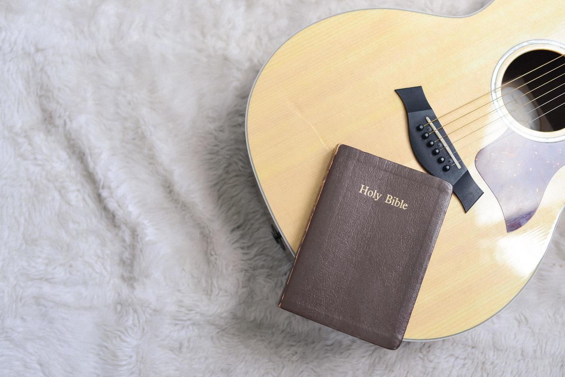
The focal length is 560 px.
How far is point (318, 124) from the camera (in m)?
0.69
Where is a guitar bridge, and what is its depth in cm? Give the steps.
Location: (437, 146)
Edge pixels: (402, 89), (472, 205)
Size in pixels = √((472 − 402)² + (205 − 89)²) = 135 px
Actual size ≈ 16.7 cm
Distance = focal length × actual size / size in pixels = 560 × 16.7 / 135 = 69.3 cm
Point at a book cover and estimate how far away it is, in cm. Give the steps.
Location: (367, 246)
Edge pixels: (338, 329), (395, 164)
Size in pixels = √((395 − 338)² + (329 − 164)²) = 175 px
Actual size ≈ 20.7 cm
Distance = focal length × actual size / size in pixels = 560 × 20.7 / 175 = 66.2 cm
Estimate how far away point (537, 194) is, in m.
0.71
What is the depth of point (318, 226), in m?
0.67
